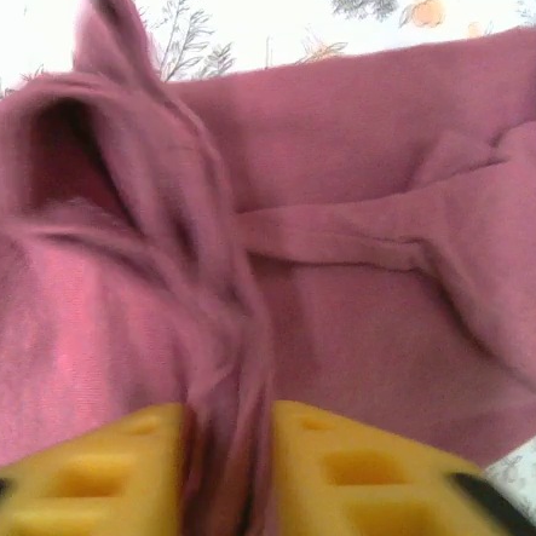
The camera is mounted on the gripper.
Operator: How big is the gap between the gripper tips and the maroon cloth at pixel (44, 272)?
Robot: 5.9 centimetres
